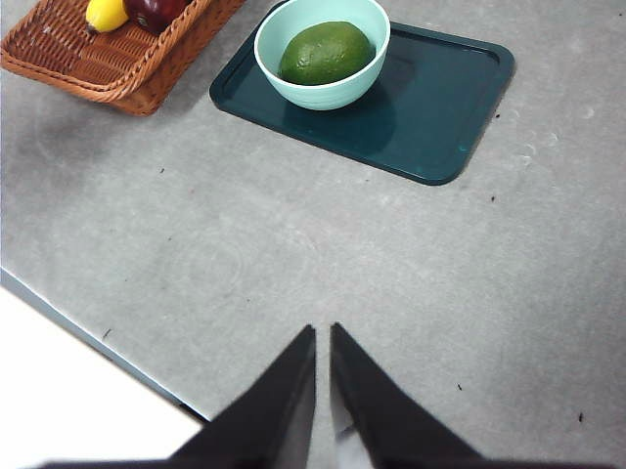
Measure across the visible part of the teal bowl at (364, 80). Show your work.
Real size ~ 11.2 cm
Edge pixels: (254, 55), (385, 55)
Size in pixels = 385 - 254 = 131 px
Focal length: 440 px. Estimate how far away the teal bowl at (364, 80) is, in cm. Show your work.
Distance from the camera = focal length * real size / size in pixels = 440 * 11.2 / 131 = 37.6 cm
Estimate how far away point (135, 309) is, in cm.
36.1
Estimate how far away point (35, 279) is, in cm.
38.9
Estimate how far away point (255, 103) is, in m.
0.442
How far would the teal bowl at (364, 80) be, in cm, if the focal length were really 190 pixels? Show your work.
Distance from the camera = focal length * real size / size in pixels = 190 * 11.2 / 131 = 16.2 cm
